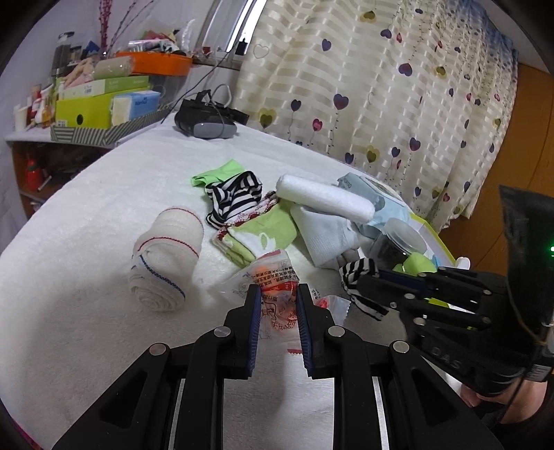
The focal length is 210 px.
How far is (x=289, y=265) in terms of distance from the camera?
13.1 centimetres

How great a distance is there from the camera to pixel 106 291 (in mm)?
120

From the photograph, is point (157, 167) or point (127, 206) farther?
point (157, 167)

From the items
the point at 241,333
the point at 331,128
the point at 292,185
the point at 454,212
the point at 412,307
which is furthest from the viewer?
the point at 454,212

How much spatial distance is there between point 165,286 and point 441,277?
20.5 centimetres

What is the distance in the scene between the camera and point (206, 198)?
0.253 m

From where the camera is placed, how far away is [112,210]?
0.179 meters

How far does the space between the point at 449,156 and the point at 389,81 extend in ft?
1.681

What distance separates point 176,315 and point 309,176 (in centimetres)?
37.2

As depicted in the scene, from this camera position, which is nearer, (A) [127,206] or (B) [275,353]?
(B) [275,353]

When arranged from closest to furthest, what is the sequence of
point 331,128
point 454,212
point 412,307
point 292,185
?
point 412,307 < point 292,185 < point 331,128 < point 454,212

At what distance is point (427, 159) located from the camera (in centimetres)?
79.5

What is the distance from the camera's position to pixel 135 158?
0.271 meters

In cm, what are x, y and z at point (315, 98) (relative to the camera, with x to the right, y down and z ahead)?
(14.0, -49.7, 65.0)

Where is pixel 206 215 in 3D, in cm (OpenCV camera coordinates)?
(-7.7, -2.2, 22.8)

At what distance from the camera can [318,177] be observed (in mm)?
444

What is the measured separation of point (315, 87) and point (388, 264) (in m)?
0.677

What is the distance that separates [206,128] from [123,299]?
15.27 inches

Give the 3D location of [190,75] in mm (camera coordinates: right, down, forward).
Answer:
(-337, -628, 616)

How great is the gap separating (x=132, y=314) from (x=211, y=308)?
6.1 centimetres

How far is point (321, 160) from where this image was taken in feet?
1.850

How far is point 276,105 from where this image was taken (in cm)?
64.0
